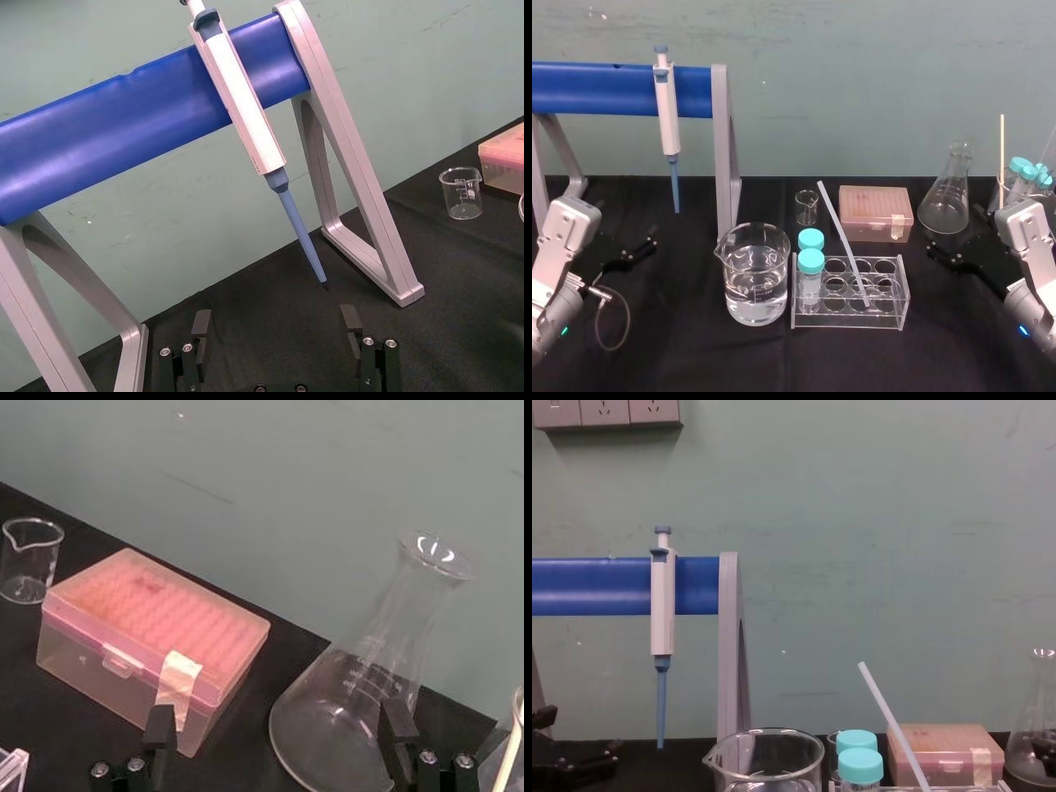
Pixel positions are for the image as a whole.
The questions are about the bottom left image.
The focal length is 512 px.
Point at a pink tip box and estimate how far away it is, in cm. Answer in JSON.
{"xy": [154, 639], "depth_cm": 28.0}
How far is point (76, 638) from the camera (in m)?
0.29
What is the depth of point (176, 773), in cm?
27.8
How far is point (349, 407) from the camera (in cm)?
61.7
